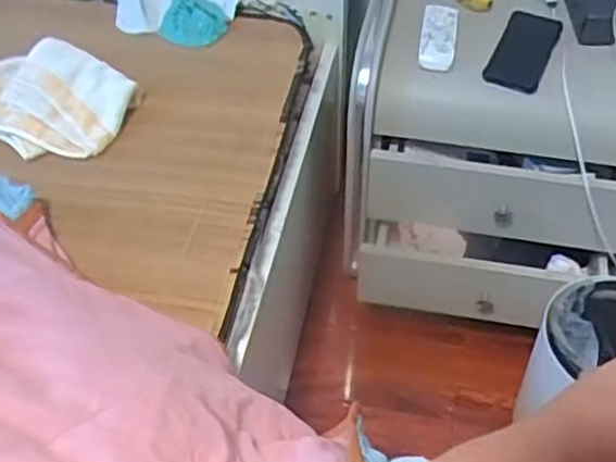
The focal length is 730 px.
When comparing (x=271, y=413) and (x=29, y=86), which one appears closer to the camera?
(x=271, y=413)

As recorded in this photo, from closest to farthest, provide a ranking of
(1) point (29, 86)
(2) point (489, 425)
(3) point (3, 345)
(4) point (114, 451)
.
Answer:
(4) point (114, 451) → (3) point (3, 345) → (1) point (29, 86) → (2) point (489, 425)

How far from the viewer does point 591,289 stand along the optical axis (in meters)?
1.013

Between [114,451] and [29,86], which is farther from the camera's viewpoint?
[29,86]

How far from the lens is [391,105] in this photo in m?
1.117

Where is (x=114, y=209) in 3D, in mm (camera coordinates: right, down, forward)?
(-246, -27, 938)

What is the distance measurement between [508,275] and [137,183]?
0.544 m

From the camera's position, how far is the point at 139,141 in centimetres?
103.3

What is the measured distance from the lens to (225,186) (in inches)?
37.40

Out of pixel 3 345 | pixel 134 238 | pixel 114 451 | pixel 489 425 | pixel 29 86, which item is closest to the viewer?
pixel 114 451

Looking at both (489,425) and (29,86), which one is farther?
(489,425)

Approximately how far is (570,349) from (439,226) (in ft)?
0.918

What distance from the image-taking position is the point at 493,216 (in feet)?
3.569

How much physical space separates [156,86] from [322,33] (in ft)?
1.114

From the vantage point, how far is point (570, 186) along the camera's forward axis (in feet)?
3.371

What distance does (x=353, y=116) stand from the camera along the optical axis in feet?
3.616

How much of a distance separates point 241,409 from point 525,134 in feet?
2.092

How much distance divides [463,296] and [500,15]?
1.496ft

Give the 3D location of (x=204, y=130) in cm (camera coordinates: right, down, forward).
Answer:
(-14.5, -14.0, 103.8)

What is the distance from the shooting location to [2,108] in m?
1.036

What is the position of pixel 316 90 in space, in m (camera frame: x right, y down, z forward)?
(0.015, -0.232, 1.218)

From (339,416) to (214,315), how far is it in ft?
1.607

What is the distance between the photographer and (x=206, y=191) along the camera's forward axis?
94.2 cm
